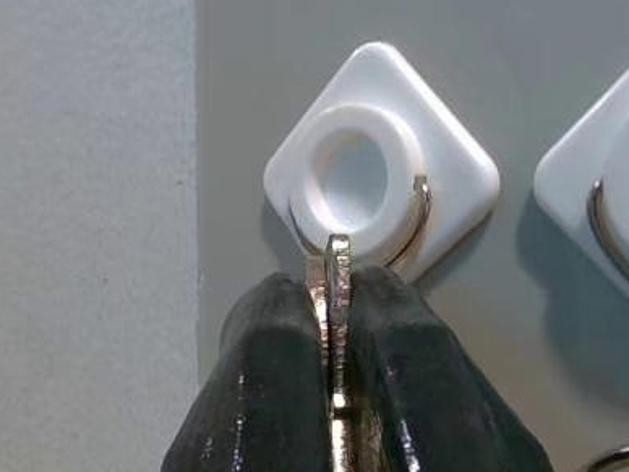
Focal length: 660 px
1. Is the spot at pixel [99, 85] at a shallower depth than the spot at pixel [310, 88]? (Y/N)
N
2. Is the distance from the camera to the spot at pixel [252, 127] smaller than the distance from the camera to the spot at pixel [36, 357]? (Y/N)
Y
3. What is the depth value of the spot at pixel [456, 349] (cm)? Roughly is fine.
8
